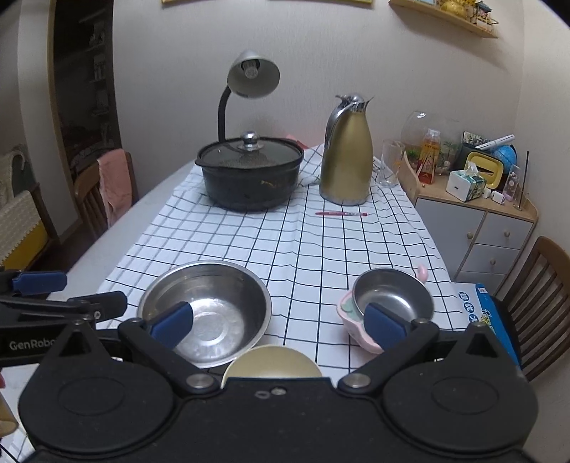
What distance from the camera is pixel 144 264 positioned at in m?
0.474

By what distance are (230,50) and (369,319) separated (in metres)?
1.070

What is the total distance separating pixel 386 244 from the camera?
549 mm

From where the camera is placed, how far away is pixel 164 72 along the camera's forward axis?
880 mm

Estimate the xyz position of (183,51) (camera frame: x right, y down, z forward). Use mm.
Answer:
(-394, -783, 822)

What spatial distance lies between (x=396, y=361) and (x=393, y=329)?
0.120 feet

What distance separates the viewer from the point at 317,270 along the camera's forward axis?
48.2 centimetres

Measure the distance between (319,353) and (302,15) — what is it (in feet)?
3.450

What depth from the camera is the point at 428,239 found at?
562 mm

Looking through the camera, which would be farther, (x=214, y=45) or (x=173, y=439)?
(x=214, y=45)

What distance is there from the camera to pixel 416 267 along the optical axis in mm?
488

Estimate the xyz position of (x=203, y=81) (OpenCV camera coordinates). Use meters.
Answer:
(-0.309, -0.653, 0.899)

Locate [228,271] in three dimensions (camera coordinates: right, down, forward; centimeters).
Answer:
(-7.9, 4.5, 40.7)

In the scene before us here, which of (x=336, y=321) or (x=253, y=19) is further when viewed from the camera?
(x=253, y=19)

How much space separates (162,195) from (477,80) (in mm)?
1262

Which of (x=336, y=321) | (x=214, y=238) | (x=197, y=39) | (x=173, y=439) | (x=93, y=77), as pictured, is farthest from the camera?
(x=93, y=77)

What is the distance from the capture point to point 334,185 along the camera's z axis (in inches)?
26.49

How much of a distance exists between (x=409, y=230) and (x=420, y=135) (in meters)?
0.465

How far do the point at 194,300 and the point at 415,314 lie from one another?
341 millimetres

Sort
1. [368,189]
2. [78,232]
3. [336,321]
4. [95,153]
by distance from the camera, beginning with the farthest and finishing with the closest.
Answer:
[95,153] → [78,232] → [368,189] → [336,321]

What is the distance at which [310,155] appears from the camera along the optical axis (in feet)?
2.808

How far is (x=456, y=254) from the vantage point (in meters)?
0.808

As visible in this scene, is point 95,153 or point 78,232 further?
point 95,153
